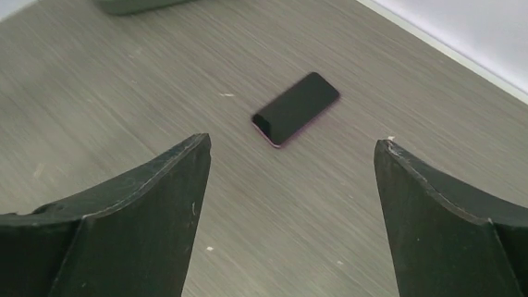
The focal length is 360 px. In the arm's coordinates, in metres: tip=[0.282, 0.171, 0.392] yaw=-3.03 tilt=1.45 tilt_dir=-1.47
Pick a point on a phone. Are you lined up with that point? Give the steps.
Phone: pixel (300, 104)
Spot straight below the gripper: (278, 276)
Offset right in the image ≈ 0.028 m
Offset up in the image ≈ 0.253 m
Image right, in the arm's axes = (cos(yaw), sin(yaw)) = (cos(-3.03), sin(-3.03)) = (-0.994, -0.111)
Image up, in the arm's axes = (-sin(yaw), cos(yaw)) = (0.111, -0.994)
Move = offset right × image right + offset up × image up = 0.028 × (-0.994, -0.111) + 0.253 × (0.111, -0.994) = (0.000, -0.255) m
Goal = tip + move = (0.282, 0.171) + (0.000, -0.255) = (0.282, -0.084) m
Distance to move = √(0.000² + (-0.255)²) = 0.255 m
Lined up (within 0.02 m)? 0.255 ≥ 0.02, so no
